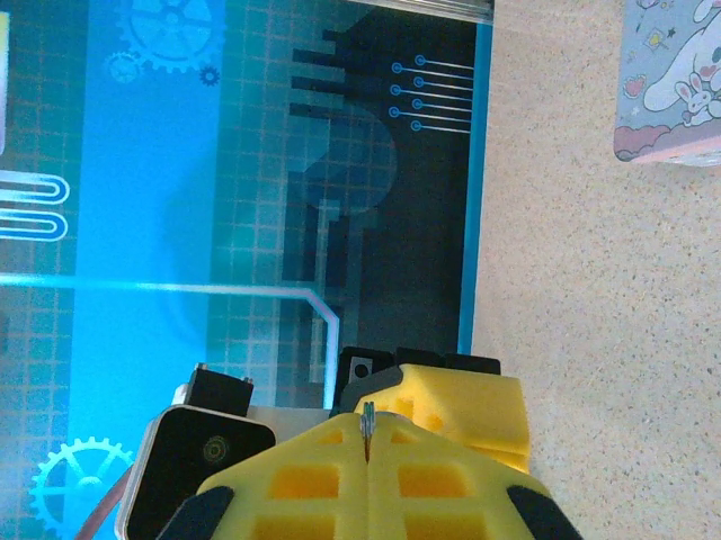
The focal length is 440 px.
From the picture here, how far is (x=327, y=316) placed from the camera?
0.719 meters

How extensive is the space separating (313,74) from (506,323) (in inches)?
19.20

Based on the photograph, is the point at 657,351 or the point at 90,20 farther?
the point at 90,20

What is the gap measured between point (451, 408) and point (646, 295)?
0.342 metres

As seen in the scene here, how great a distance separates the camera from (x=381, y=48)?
72.7cm

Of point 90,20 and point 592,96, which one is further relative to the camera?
point 90,20

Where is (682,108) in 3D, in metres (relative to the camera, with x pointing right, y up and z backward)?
(0.189, 0.098, -0.258)

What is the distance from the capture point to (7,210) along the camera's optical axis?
0.629 m

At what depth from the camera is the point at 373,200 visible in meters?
0.729

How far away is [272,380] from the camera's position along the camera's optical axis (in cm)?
70.5

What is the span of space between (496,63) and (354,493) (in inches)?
28.29

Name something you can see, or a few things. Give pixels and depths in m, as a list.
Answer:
- pastel box (673,84): 0.265 m

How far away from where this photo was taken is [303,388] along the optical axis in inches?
28.11

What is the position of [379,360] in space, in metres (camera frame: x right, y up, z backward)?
(0.007, -0.037, -0.192)

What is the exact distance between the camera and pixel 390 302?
737 mm

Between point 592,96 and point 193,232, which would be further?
point 193,232

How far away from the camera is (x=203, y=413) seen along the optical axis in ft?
0.498

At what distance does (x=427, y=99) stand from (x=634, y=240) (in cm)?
46.7
